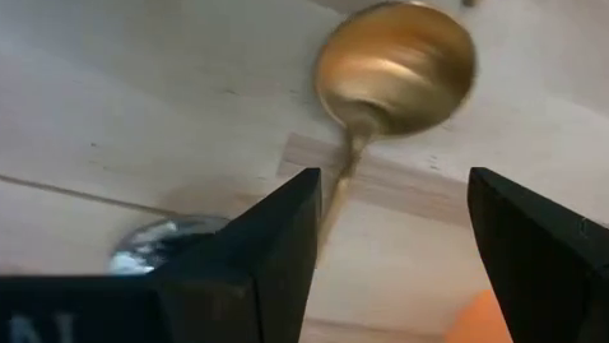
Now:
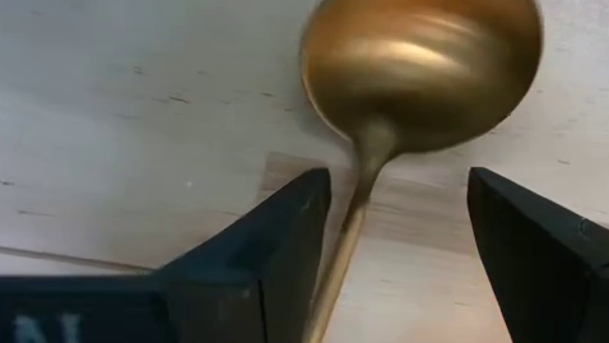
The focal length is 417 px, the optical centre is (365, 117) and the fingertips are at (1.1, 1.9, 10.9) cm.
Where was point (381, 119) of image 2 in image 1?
[367, 113]
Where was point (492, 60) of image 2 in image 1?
[443, 80]
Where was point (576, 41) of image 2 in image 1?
[506, 69]
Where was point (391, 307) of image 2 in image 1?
[366, 255]
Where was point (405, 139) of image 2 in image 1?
[383, 128]
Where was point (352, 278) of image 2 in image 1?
[338, 231]
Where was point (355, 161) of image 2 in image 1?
[346, 142]
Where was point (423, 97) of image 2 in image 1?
[397, 100]
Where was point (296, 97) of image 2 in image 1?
[311, 94]
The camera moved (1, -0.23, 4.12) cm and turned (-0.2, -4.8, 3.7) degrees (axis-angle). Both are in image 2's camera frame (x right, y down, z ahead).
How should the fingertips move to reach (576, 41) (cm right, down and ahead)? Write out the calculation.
Same point in image 1: (506, 69)
Lens distortion: small
With the camera's turn undone = (506, 69) rotated by (0.2, 4.8, -3.7) degrees = (543, 55)
Parallax in x = 543 − 576 = -33 px
Pixels from centre = 543 − 365 = 178 px
Depth = (focal length × move right − pixels from centre × move ahead) ÷ parallax = (417 × 1 − 178 × 4.12) ÷ (-33) = (417 − 733.36) ÷ (-33) = -316.36 ÷ (-33) = 9.6 cm
Right of the camera = (x − centre x) × depth ÷ focal length = (576 − 365) × 9.6 ÷ 417 = 4.9 cm
Down from the camera = (y − centre y) × depth ÷ focal length = (41 − 117) × 9.6 ÷ 417 = -1.7 cm
Offset = (right, down, depth) − fingertips = (4.9, -1.7, 9.6) − (1.1, 1.9, 10.9) = (3.8, -3.6, -1.3) cm
Between the fingers? no
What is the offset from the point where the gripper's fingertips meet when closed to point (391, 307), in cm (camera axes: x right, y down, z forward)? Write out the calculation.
Same point in image 1: (366, 255)
Lens distortion: small
With the camera's turn undone = (366, 255) rotated by (0.2, 4.8, -3.7) degrees = (410, 253)
Parallax in y = 253 − 307 = -54 px
Pixels from centre = 253 − 117 = 136 px
Depth = (focal length × move down − pixels from centre × move ahead) ÷ parallax = (417 × (-0.23) − 136 × 4.12) ÷ (-54) = (-95.91 − 560.32) ÷ (-54) = -656.23 ÷ (-54) = 12.2 cm
Right of the camera = (x − centre x) × depth ÷ focal length = (391 − 365) × 12.2 ÷ 417 = 0.8 cm
Down from the camera = (y − centre y) × depth ÷ focal length = (307 − 117) × 12.2 ÷ 417 = 5.6 cm
Offset = (right, down, depth) − fingertips = (0.8, 5.6, 12.2) − (1.1, 1.9, 10.9) = (-0.3, 3.7, 1.3) cm
Between the fingers? no
